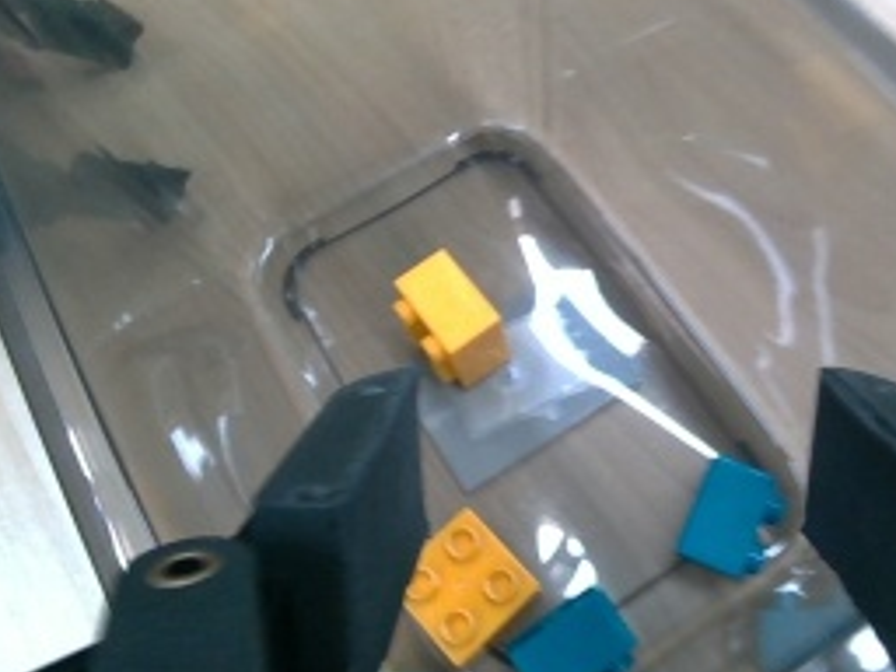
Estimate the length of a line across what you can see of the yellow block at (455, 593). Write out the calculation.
Real span: about 2.9 cm
Opposite edges: (424, 625), (501, 548)
Span in pixels = sqrt((501 - 424)^2 + (625 - 548)^2) = 109 px
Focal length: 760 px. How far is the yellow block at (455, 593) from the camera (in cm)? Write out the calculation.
Distance = focal length * real span / span in pixels = 760 * 2.9 / 109 = 20.2 cm
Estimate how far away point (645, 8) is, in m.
0.31
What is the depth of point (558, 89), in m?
0.30
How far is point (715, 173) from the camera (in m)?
0.28
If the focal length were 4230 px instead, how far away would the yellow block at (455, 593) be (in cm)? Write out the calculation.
Distance = focal length * real span / span in pixels = 4230 * 2.9 / 109 = 112.5 cm
